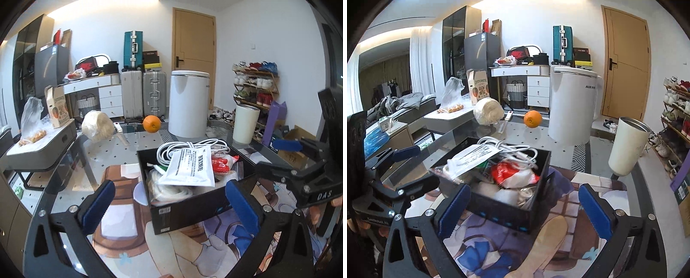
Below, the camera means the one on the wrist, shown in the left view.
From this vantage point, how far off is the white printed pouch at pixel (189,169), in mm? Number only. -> 169
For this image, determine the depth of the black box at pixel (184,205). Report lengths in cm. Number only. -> 13.3
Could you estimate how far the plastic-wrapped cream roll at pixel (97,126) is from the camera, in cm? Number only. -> 37.0
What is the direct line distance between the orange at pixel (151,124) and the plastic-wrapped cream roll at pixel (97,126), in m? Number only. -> 0.182
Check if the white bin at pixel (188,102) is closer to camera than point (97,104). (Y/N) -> Y
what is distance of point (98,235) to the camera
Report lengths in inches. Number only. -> 5.3
